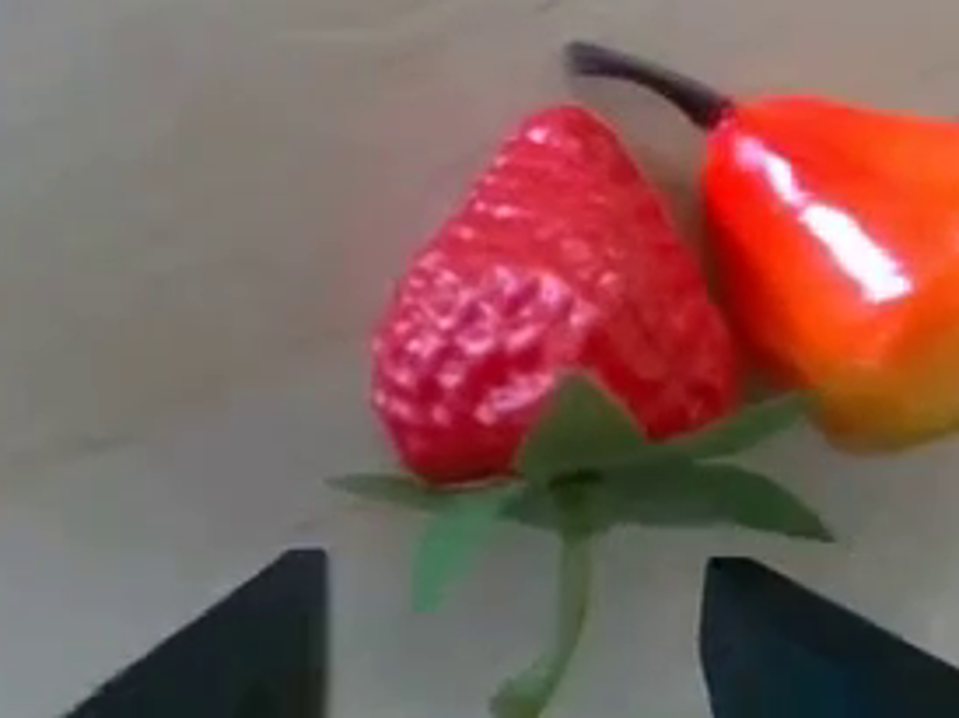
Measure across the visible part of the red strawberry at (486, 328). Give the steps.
Actual size: about 2.8 cm
Endpoints: (371, 381), (684, 239)
Apparent size = sqrt((684 - 371)^2 + (381 - 239)^2) = 344 px
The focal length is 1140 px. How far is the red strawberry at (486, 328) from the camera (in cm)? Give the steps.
Depth = focal length * actual size / apparent size = 1140 * 2.8 / 344 = 9.3 cm
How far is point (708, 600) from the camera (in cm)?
9.8
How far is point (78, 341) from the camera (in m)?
0.110
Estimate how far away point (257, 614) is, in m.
0.087
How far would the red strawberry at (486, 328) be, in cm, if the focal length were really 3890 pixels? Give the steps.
Depth = focal length * actual size / apparent size = 3890 * 2.8 / 344 = 31.7 cm
